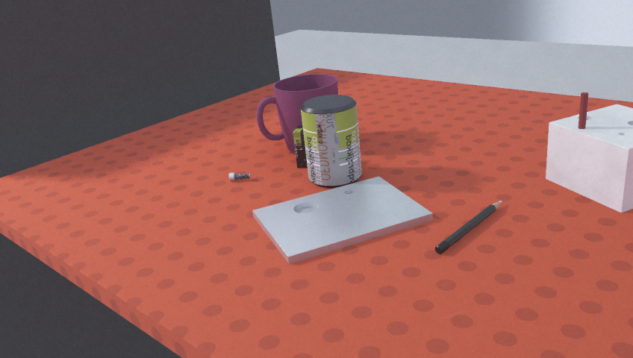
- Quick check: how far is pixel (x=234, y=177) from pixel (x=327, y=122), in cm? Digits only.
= 17
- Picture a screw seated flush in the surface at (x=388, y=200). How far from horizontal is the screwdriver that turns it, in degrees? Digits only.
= 90
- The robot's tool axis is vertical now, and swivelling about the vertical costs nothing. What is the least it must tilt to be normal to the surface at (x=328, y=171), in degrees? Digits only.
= 90
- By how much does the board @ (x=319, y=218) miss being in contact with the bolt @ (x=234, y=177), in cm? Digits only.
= 11
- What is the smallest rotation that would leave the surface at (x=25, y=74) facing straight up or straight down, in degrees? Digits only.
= 90
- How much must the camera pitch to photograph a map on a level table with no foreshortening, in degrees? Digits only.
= 67
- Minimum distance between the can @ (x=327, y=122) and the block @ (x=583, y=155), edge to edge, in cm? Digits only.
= 24
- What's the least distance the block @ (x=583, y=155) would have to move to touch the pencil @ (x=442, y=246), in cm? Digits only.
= 9
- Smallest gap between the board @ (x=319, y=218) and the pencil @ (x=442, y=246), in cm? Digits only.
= 4
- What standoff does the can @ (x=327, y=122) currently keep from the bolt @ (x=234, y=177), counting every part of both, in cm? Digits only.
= 9
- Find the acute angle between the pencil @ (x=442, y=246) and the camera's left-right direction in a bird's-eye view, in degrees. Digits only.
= 47
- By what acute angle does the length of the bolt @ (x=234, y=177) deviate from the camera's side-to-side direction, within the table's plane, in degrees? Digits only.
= 7
